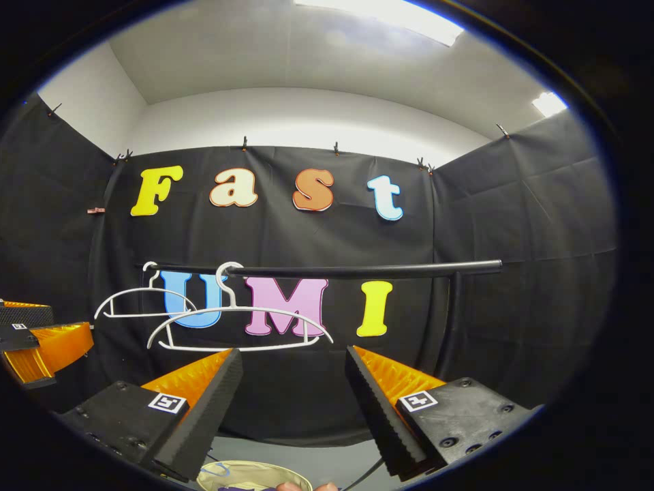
Seen from the camera, the surface at (154, 134) lies at a depth of 41.4 inches.
Going straight from the surface at (434, 193) to the surface at (261, 137) covers 46.9 inches.
The photo places the surface at (105, 255) at a depth of 25.4 inches.
